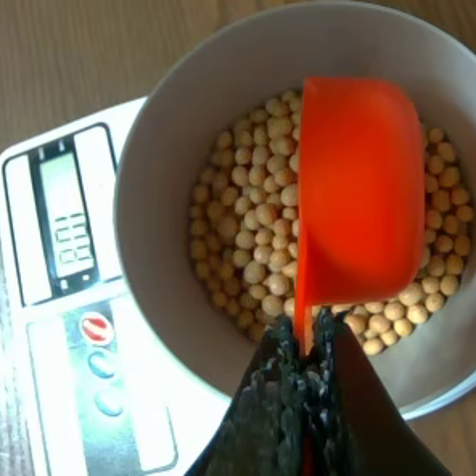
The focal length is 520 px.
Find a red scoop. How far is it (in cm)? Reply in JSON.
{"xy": [359, 177], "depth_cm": 12.3}
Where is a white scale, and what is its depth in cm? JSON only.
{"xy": [124, 412], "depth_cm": 19.9}
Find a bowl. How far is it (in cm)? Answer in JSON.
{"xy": [317, 39], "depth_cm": 16.9}
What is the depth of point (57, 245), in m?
0.219
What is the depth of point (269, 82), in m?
0.185
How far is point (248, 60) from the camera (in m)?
0.172
